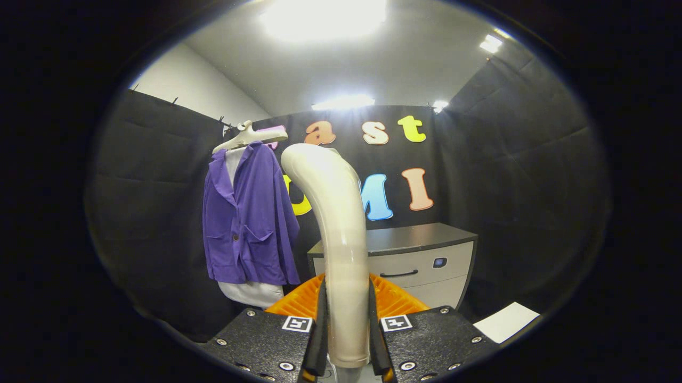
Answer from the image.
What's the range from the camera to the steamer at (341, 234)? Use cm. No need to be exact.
~12 cm
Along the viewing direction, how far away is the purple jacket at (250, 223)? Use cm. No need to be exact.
~51 cm
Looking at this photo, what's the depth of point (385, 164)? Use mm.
~1064 mm
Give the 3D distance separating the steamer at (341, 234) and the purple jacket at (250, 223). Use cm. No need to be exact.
~50 cm
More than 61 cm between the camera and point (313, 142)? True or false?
true
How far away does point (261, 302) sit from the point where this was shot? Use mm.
~458 mm
